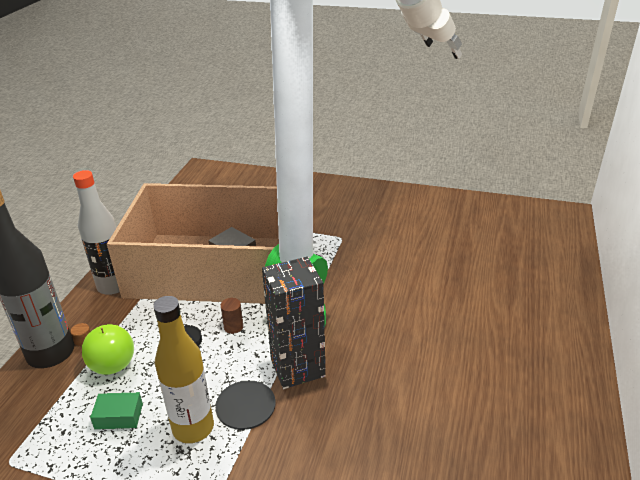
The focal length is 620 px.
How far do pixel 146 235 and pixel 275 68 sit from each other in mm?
546

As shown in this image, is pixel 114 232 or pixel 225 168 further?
pixel 225 168

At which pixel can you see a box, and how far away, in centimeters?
(295, 321), 86.9 centimeters

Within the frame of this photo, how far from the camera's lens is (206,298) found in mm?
1100

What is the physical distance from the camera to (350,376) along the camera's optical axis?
95.8cm

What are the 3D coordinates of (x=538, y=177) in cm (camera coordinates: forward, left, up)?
(286.1, -100.3, 28.7)

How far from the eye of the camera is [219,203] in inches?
47.74

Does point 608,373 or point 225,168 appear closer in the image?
point 608,373

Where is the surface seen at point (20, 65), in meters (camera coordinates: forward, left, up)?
(4.214, 2.025, 1.180)

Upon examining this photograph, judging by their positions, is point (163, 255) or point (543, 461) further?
point (163, 255)

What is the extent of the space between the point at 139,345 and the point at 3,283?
233mm

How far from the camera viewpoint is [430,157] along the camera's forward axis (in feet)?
9.970

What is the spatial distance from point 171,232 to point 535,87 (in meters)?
3.051

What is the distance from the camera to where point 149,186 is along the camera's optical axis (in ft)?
3.947

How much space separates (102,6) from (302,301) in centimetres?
529.4

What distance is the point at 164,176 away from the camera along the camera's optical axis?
2.945m

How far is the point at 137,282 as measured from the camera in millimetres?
1092

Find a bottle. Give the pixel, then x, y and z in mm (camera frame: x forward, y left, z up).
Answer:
(181, 375), at (785, 175, -171)

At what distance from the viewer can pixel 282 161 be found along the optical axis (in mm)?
858
